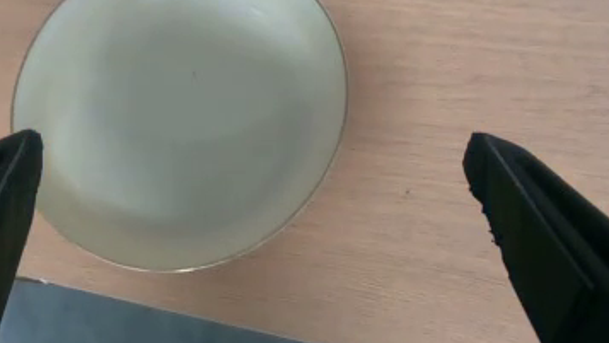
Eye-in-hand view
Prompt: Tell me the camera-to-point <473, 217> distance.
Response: 25.5 centimeters

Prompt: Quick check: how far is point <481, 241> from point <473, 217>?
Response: 1.1 centimeters

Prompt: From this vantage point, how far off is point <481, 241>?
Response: 25.2 centimeters

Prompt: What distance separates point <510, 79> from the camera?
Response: 26.6 centimeters

